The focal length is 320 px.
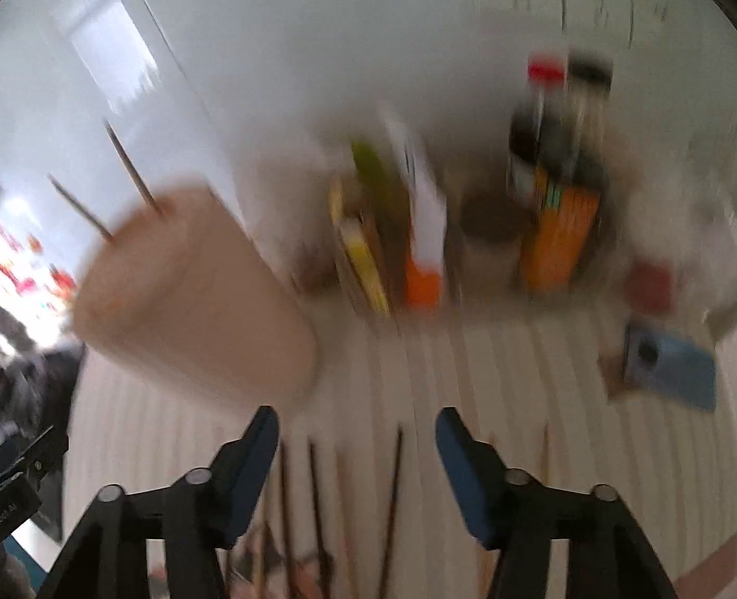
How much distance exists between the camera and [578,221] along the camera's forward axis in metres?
0.206

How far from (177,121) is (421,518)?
0.446 m

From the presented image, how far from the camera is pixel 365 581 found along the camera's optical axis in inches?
8.13

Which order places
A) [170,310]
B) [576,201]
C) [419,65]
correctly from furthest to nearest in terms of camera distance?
[419,65], [576,201], [170,310]

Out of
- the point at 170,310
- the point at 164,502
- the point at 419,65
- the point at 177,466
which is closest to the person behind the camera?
the point at 164,502

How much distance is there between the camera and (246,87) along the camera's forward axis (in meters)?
0.238

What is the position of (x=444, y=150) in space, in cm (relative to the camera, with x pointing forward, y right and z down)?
(31.0, 8.0, -15.9)

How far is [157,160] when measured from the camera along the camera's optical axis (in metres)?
0.280

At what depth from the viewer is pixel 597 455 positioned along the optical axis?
0.740 feet

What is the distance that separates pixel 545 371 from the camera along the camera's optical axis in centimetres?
28.4

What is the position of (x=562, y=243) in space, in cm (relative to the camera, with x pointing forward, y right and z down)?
(22.8, 15.9, -4.8)

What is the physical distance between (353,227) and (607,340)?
29.6 centimetres

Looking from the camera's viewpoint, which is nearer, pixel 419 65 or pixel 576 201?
pixel 576 201

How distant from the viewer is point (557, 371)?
0.281m

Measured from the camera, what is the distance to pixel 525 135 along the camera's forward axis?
23.3 centimetres

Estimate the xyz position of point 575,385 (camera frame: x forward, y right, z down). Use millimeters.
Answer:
(268, 209, 82)

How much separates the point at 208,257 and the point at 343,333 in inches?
7.75

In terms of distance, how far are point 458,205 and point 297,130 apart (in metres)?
0.174

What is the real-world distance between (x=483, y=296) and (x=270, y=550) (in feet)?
1.067

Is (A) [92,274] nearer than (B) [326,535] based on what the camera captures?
Yes

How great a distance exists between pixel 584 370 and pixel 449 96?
303 mm

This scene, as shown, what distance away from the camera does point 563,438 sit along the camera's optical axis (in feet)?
0.801

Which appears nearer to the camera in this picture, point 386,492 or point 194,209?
point 194,209
